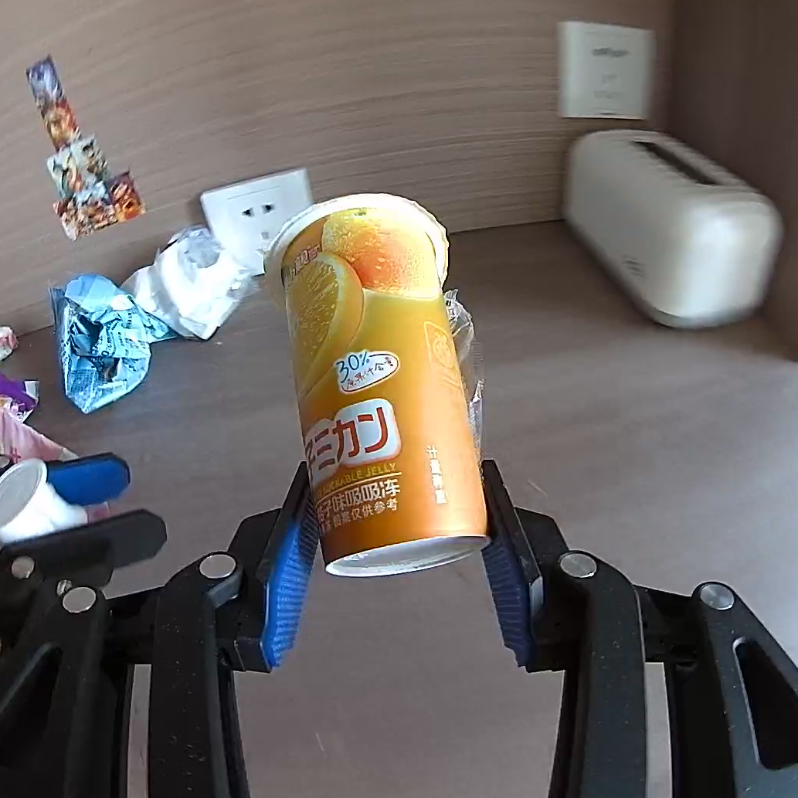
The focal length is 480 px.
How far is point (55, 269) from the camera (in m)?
0.36
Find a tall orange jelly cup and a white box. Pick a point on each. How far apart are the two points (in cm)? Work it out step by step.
Tall orange jelly cup: at (376, 381), depth ≈ 9.7 cm
White box: at (669, 225), depth ≈ 25.1 cm
Gap across the image ≈ 19.4 cm
Depth gap = 25.1 - 9.7 = 15.4 cm
Total distance = sqrt(gap across the image^2 + depth gap^2) = sqrt(19.4^2 + 15.4^2) = 24.8 cm
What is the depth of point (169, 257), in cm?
32.6
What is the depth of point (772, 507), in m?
0.19
